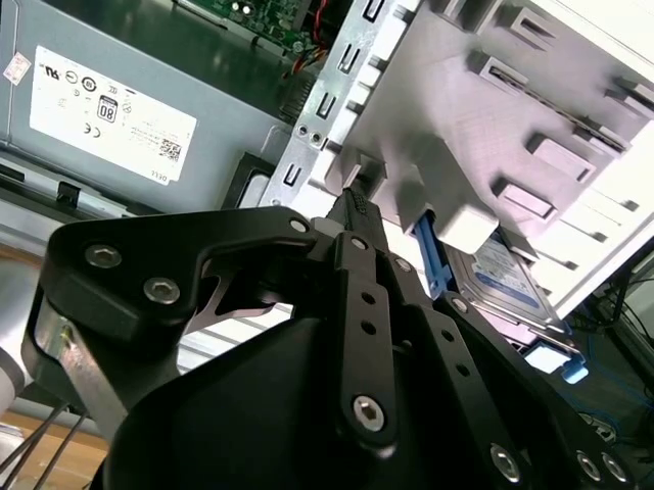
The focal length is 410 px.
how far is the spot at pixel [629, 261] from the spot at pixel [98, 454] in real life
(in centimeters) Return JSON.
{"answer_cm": 143.8}

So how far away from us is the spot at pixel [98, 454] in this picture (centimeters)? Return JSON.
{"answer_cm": 85.9}

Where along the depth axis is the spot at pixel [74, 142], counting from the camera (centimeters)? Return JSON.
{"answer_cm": 20.7}

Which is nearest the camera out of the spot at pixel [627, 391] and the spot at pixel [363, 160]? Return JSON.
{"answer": "spot at pixel [363, 160]"}

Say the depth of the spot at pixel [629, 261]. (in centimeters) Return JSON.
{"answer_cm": 113.6}

